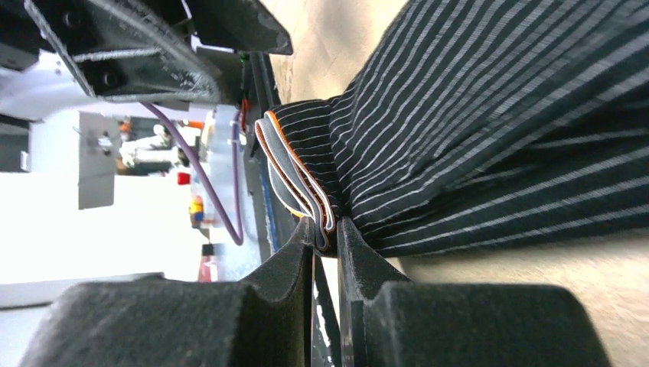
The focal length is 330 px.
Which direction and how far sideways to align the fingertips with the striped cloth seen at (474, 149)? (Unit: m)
0.041 meters to the right
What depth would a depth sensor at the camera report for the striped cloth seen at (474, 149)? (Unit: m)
around 0.091 meters
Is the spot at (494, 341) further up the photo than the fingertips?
no
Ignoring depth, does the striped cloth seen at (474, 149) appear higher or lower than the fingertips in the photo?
higher
